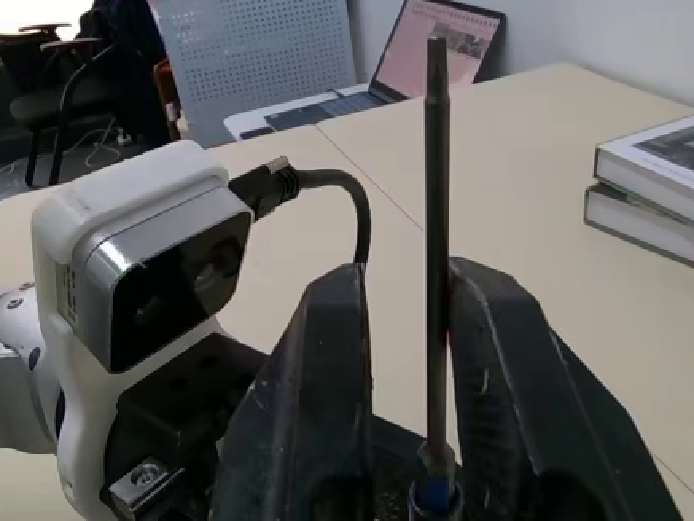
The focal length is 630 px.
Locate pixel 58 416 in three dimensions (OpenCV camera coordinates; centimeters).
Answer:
(-9.5, 5.1, 20.8)

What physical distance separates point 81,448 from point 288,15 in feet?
4.819

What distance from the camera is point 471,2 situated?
101.9 centimetres

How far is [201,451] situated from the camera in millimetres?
165

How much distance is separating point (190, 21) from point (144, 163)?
1.459 m

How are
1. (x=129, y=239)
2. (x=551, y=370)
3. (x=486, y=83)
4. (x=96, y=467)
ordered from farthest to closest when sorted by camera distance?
1. (x=486, y=83)
2. (x=96, y=467)
3. (x=129, y=239)
4. (x=551, y=370)

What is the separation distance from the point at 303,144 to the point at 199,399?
0.590 meters

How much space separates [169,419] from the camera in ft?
0.544

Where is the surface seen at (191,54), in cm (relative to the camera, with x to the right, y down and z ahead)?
(-38.1, -50.6, 150.7)

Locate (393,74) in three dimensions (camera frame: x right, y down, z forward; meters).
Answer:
(0.091, -0.360, 1.194)

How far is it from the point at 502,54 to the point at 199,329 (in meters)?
0.923

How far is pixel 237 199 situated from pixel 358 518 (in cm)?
11.3

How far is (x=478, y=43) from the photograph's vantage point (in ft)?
3.245

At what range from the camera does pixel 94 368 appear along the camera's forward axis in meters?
0.172

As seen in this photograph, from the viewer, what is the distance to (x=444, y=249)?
94mm

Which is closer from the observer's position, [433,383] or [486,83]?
[433,383]

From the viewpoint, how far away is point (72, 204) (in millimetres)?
143

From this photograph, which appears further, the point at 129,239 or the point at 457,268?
the point at 129,239

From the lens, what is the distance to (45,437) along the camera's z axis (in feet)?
0.758

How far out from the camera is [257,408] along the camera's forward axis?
2.79 inches

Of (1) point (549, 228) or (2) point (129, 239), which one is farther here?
(1) point (549, 228)

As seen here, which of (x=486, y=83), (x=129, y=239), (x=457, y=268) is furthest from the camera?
(x=486, y=83)

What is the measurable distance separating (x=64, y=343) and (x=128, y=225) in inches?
1.68
